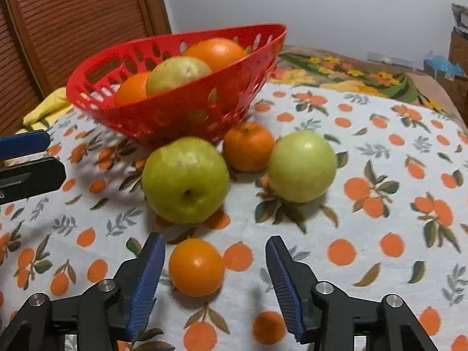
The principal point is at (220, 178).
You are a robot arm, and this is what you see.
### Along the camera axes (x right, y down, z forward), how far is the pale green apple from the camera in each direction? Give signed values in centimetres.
(5.8, -0.6, 15.7)

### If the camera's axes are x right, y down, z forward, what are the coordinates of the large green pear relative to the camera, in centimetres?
(-1.8, 0.3, 15.2)

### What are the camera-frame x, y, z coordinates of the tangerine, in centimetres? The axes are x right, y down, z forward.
(2.7, -2.3, 19.8)

